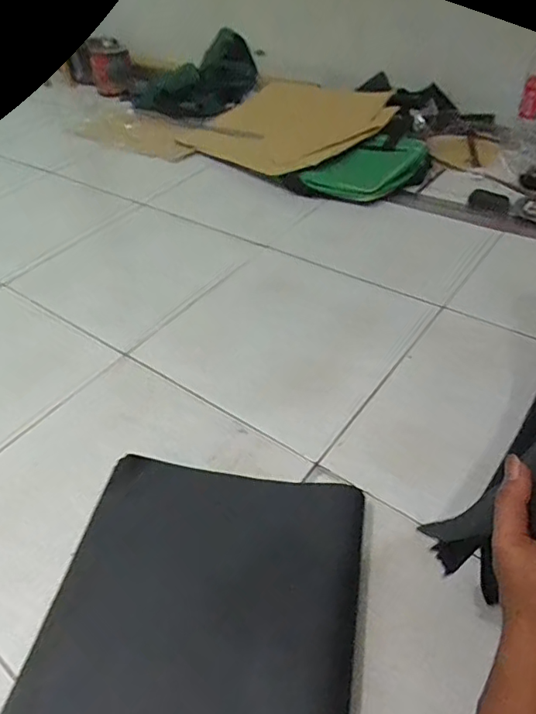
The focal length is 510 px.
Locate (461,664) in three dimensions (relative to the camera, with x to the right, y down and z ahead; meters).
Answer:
(0.193, 0.307, 0.509)

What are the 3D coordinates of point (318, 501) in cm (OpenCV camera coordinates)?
(6.1, 17.2, 61.0)

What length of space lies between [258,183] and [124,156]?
483 millimetres

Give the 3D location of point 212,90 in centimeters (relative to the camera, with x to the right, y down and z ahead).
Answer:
(-18.3, -88.0, 168.8)

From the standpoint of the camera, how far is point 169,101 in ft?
5.601

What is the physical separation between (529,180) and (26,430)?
1180 mm

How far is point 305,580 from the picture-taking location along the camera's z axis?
1.827 feet

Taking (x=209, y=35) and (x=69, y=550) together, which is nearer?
(x=69, y=550)

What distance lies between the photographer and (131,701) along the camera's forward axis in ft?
1.446

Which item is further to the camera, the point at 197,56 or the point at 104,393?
the point at 197,56

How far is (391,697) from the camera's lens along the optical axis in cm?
49.3

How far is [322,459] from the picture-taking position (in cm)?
71.0

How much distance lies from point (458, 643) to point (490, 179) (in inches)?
40.85

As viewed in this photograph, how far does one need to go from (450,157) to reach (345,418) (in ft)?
3.225

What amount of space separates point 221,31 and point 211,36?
35 mm

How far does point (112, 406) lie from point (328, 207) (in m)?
0.731

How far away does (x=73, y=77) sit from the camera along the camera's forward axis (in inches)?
74.98

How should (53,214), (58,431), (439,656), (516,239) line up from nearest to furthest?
(439,656) → (58,431) → (516,239) → (53,214)

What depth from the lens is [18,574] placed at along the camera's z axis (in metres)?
0.618

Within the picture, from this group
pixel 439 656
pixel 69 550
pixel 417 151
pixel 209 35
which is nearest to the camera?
pixel 439 656

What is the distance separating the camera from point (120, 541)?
0.558 m

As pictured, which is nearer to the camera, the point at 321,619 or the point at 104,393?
the point at 321,619

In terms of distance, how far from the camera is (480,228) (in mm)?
1076
